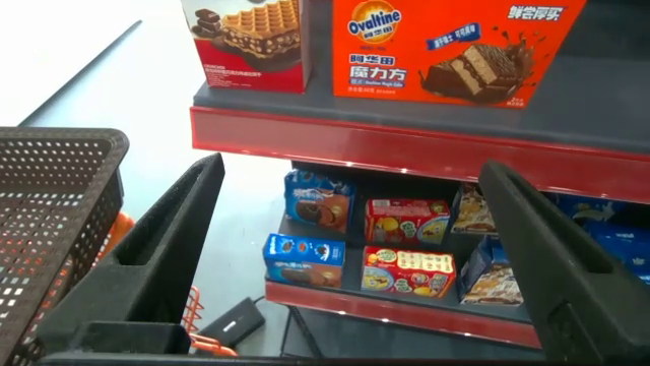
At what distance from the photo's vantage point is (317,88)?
31.7 centimetres

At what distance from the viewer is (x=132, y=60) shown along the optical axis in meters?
2.27

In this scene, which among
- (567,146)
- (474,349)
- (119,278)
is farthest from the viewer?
(474,349)

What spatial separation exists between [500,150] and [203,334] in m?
1.03

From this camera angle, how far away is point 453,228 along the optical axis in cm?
68.4

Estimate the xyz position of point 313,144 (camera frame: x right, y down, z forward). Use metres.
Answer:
(-0.011, -0.039, 0.308)

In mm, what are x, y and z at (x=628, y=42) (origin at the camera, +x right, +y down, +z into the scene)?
(340, -163, 372)

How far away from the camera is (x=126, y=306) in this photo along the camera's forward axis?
6.9 cm

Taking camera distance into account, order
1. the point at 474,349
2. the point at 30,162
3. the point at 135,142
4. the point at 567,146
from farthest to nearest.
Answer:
the point at 135,142, the point at 474,349, the point at 30,162, the point at 567,146

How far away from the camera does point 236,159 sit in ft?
5.33

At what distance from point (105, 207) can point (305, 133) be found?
24.0 cm

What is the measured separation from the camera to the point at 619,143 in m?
0.27

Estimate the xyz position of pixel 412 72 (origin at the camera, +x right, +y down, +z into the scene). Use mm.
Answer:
(75, -98, 283)

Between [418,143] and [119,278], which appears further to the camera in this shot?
[418,143]

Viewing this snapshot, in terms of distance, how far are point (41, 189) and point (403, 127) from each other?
0.45 m

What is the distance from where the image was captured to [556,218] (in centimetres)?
9.5

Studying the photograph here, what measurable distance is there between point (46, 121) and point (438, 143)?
2.36 m

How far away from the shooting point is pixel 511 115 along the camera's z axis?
0.29 metres

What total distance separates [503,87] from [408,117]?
0.08 m

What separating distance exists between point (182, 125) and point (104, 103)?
23.09 inches

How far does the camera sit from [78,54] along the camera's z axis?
229.4cm

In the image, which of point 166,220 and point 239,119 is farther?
point 239,119

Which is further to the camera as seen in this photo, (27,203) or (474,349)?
(474,349)
